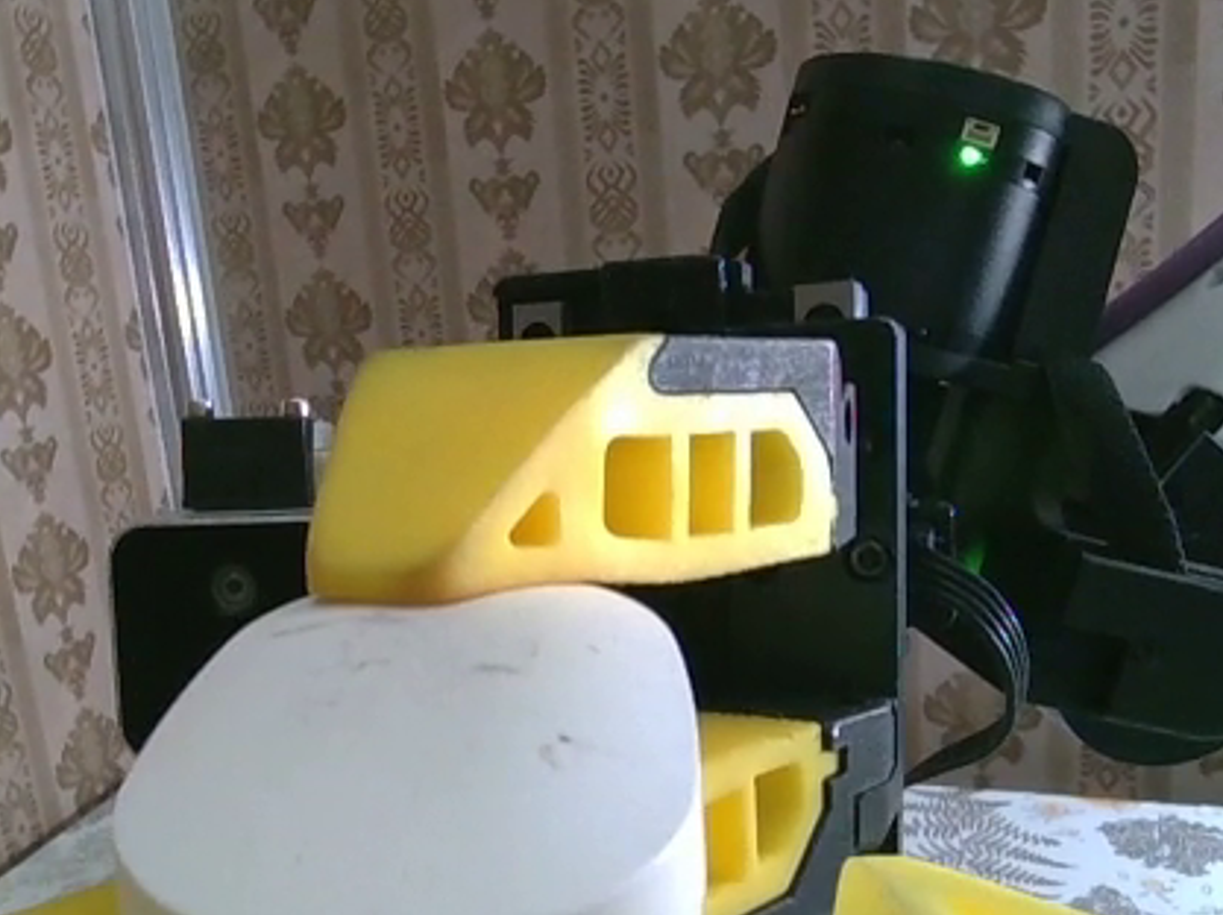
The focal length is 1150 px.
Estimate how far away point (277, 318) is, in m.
0.822
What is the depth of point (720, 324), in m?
0.165
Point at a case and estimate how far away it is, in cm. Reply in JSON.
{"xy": [412, 890], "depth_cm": 6.2}
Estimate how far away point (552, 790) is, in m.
0.069
